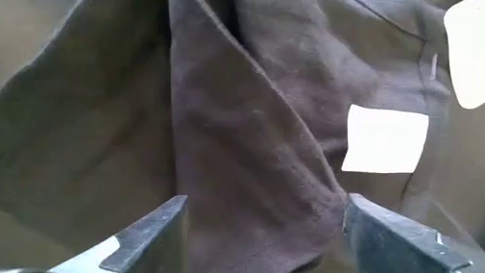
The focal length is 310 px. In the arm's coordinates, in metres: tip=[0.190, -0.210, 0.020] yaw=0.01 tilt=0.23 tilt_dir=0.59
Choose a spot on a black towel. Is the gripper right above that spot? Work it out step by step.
Black towel: at (254, 163)
Going straight down, the gripper lands at: (258, 193)
Offset right in the picture ≈ -0.002 m
Offset up in the picture ≈ 0.012 m
Picture right, in the arm's axes = (cos(yaw), sin(yaw)) = (cos(0.01), sin(0.01)) = (1.000, 0.010)
Picture up, in the arm's axes = (-sin(yaw), cos(yaw)) = (-0.010, 1.000)
Move = offset right × picture right + offset up × picture up = -0.002 × (1.000, 0.010) + 0.012 × (-0.010, 1.000) = (-0.002, 0.012) m
Target = tip + move = (0.190, -0.210) + (-0.002, 0.012) = (0.188, -0.198) m
Distance to move = √((-0.002)² + 0.012²) = 0.012 m
Lined up (within 0.02 m)? 0.012 < 0.02, so yes
